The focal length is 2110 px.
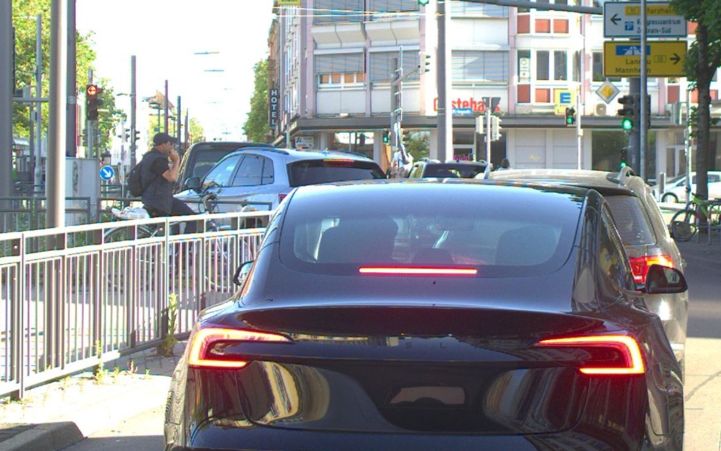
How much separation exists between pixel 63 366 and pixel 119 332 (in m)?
0.86

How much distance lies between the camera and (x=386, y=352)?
22.3 ft

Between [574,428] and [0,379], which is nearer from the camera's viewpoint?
[574,428]

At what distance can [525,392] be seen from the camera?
22.6 feet

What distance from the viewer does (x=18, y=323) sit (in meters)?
11.5

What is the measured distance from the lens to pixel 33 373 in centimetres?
1173

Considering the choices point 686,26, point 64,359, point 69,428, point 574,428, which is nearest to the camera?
point 574,428

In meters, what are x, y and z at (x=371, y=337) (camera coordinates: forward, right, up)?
(6.88, 0.04, -0.36)

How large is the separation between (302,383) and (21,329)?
15.9 feet

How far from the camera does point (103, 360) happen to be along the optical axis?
1287 centimetres

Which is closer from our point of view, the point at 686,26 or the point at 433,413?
the point at 433,413

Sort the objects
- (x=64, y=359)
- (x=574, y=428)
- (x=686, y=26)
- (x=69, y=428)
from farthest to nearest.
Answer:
(x=686, y=26) > (x=64, y=359) > (x=69, y=428) > (x=574, y=428)

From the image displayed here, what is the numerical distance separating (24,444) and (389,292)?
3.93 meters

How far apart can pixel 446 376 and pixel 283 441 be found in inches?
22.7

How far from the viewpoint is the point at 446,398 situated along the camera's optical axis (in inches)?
272

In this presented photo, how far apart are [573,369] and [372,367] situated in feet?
2.17

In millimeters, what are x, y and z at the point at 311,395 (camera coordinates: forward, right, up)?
(6928, -159, -555)

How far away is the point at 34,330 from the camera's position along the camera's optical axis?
1165 centimetres

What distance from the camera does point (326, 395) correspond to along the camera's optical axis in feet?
22.6

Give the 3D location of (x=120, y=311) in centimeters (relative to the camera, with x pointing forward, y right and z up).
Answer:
(1318, -150, -53)

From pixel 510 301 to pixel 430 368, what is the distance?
1.10ft

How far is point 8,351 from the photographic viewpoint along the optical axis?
1133 cm

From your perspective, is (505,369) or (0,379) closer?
(505,369)
